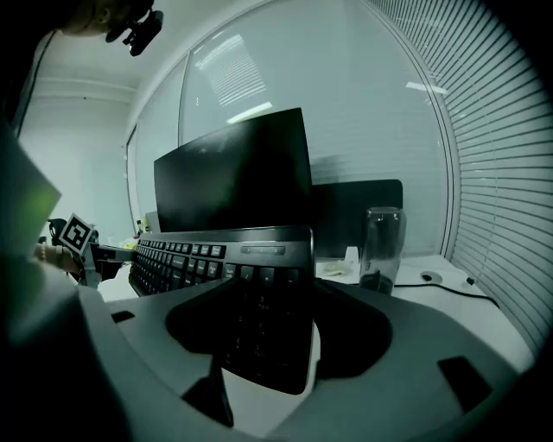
dist the tumbler at 380,246 to pixel 157,179: 73 centimeters
